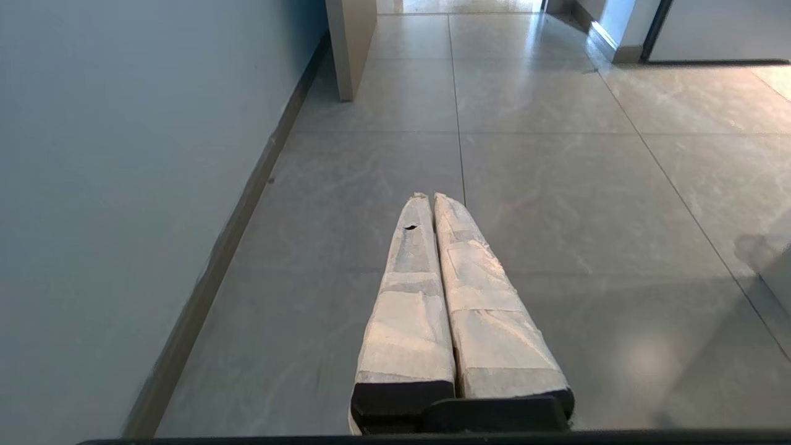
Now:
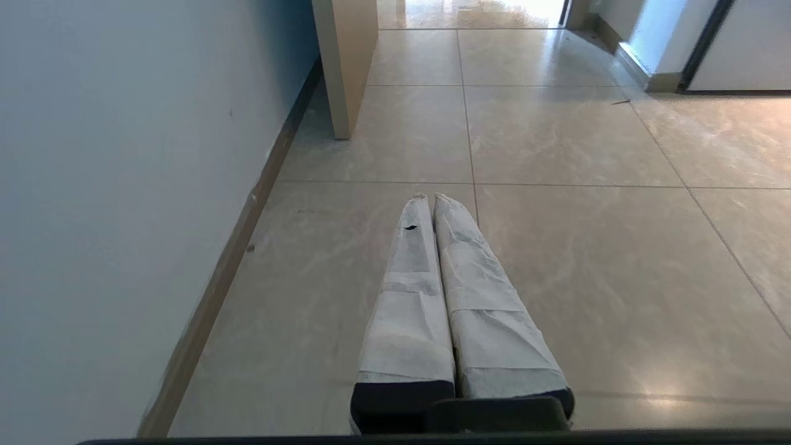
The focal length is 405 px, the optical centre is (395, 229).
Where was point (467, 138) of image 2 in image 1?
[454, 99]
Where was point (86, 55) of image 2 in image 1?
out of view
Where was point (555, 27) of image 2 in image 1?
[537, 11]
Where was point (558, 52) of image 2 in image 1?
[538, 32]
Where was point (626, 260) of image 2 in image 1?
[582, 186]
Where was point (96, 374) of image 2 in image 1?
[169, 231]
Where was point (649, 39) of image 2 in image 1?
[614, 18]
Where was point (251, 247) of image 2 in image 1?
[271, 179]
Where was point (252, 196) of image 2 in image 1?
[271, 140]
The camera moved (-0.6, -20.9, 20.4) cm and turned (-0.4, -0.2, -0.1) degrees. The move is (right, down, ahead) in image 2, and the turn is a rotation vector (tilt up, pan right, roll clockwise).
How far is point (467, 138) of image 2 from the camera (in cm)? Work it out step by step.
In image 1: (454, 99)
Lens distortion: small
Corrected for the turn = (454, 99) rotated by (0.4, 0.2, 0.1) degrees = (456, 96)
Parallax in y = 96 - 138 = -42 px
Pixels from centre = 96 - 229 = -133 px
Depth = (focal length * move down - pixels from centre * move ahead) / parallax = (405 * (-20.9) - (-133) * 20.4) / (-42) = (-8464.5 - (-2713.2)) / (-42) = -5751.3 / (-42) = 136.9 cm
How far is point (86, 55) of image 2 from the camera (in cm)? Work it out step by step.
In image 1: out of view, so can't triangulate
Depth by eye ≈ 53.8 cm
